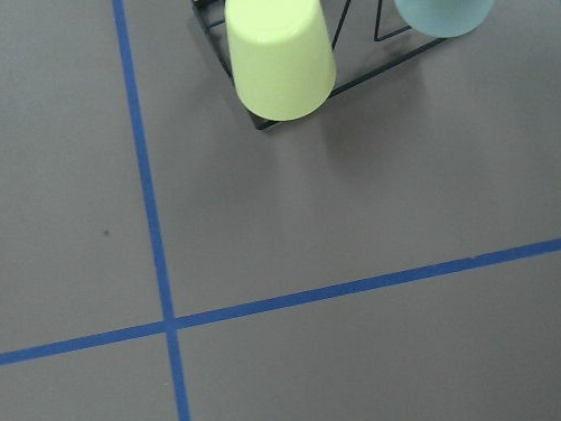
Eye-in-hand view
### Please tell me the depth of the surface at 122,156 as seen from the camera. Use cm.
~47.7 cm.

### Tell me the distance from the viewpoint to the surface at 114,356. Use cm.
~46.2 cm.

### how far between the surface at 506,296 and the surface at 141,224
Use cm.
~32.5 cm.

